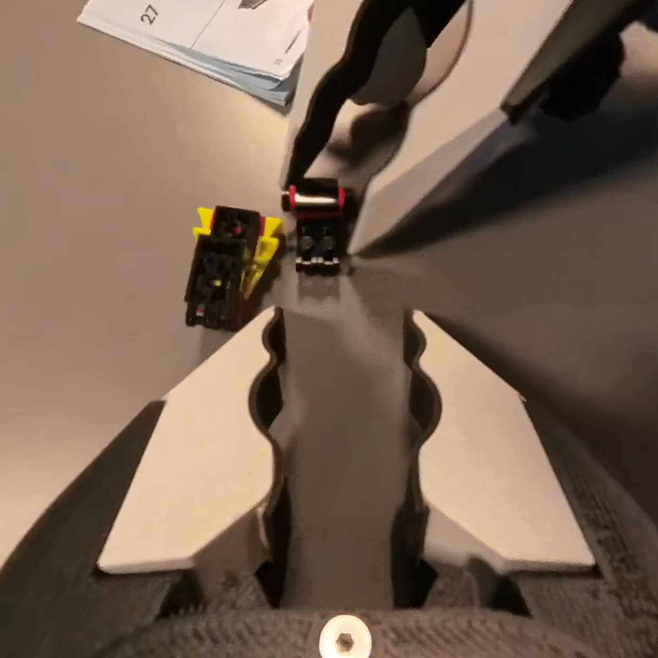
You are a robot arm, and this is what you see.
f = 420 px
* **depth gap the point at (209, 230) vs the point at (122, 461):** 8.0 centimeters
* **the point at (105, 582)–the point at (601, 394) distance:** 15.7 centimeters
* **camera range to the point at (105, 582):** 6.0 centimeters
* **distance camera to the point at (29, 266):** 16.5 centimeters
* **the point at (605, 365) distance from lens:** 14.9 centimeters
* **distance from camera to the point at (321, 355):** 15.2 centimeters
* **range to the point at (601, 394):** 14.6 centimeters
